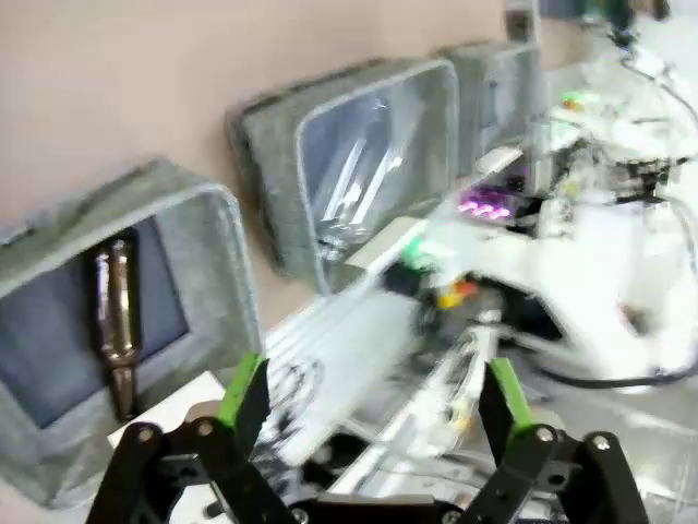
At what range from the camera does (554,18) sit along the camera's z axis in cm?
127.6

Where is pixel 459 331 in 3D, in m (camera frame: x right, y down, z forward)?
(0.366, 0.209, 1.262)

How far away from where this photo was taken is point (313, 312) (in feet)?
2.588

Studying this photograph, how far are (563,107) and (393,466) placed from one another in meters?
1.839

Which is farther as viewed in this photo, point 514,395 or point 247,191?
point 247,191

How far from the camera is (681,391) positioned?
231.3cm

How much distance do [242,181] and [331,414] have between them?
0.704 m

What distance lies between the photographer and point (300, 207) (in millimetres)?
367

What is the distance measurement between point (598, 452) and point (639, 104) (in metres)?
2.761

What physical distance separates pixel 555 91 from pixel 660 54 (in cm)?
125.2

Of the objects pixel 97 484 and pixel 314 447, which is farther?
pixel 314 447

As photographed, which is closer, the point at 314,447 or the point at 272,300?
the point at 272,300

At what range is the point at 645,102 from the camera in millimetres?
1864

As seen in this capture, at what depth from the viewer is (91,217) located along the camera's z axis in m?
0.248

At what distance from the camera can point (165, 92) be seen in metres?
0.318

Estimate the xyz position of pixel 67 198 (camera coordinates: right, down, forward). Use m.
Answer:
(-0.245, -0.060, 0.278)

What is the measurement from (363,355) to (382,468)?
33.5cm

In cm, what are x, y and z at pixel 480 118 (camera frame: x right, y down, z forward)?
(21.2, -24.1, 58.5)

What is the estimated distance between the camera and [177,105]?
331 mm

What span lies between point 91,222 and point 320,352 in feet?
2.139

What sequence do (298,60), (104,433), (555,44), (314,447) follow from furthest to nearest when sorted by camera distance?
(555,44) > (314,447) > (298,60) > (104,433)

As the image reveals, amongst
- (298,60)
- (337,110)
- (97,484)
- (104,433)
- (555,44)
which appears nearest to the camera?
(97,484)

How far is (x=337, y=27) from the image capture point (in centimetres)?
43.7
